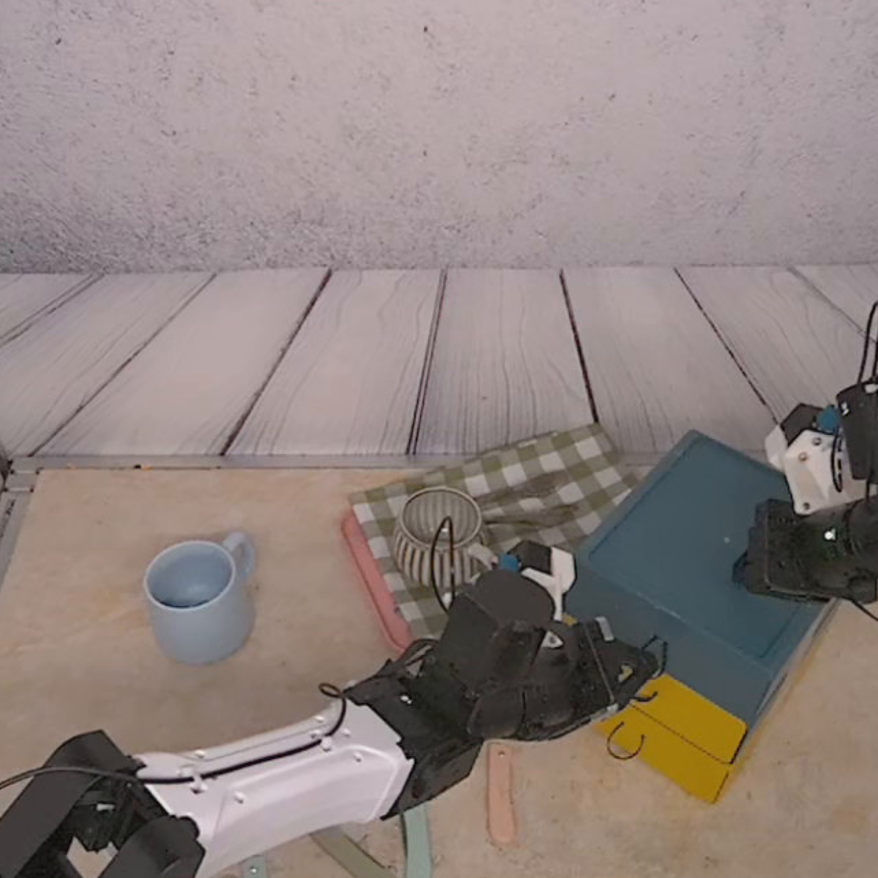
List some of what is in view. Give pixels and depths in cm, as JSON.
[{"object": "teal drawer cabinet box", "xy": [679, 542], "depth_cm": 86.8}]
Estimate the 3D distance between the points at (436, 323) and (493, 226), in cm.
13.0
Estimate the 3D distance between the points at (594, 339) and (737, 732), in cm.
49.2
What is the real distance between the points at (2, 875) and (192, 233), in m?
0.730
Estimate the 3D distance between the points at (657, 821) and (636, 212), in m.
0.592
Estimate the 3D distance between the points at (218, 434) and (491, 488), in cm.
33.7
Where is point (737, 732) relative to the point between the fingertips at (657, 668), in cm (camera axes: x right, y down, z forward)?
7.0, 5.5, 1.8
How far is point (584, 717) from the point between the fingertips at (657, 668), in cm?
10.3
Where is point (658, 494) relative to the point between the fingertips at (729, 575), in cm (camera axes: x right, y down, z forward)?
-4.3, -6.8, 6.6
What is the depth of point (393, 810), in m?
0.641
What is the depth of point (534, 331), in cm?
114.4
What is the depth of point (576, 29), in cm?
89.7
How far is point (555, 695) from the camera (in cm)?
73.8
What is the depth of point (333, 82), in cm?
93.4
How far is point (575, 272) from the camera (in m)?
1.087
